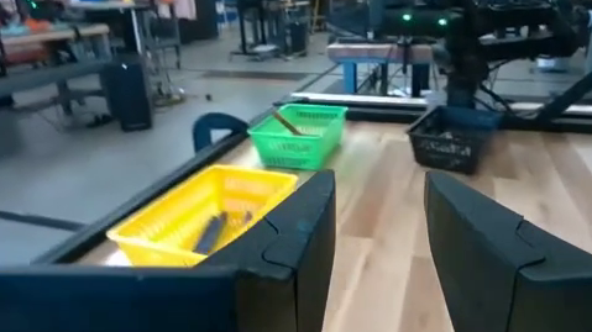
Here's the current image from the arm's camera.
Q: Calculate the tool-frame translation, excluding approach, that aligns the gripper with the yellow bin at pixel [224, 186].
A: left by 0.156 meters; down by 0.177 meters
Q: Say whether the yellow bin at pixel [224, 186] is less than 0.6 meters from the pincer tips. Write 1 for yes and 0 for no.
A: 1
